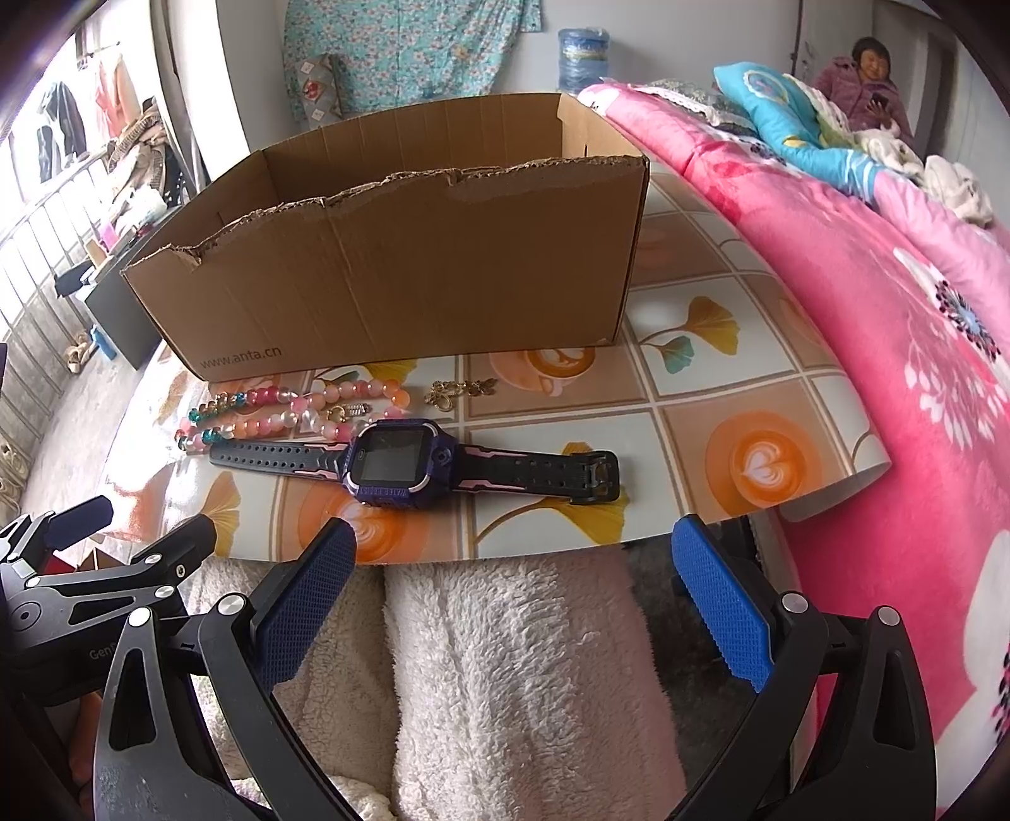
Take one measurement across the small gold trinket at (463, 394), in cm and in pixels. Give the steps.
Real span ≈ 3.5 cm
Endpoints: (424, 397), (494, 393)
Span in the image = √((494 - 424)² + (397 - 393)²) = 70 px
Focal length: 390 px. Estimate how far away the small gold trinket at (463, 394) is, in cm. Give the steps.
Distance = focal length × real span / span in the image = 390 × 3.5 / 70 = 19.5 cm
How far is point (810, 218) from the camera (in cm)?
25.8
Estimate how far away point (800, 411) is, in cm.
15.5
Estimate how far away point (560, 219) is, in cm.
13.9
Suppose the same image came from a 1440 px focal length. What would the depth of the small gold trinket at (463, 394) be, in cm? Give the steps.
Distance = focal length × real span / span in the image = 1440 × 3.5 / 70 = 72.0 cm
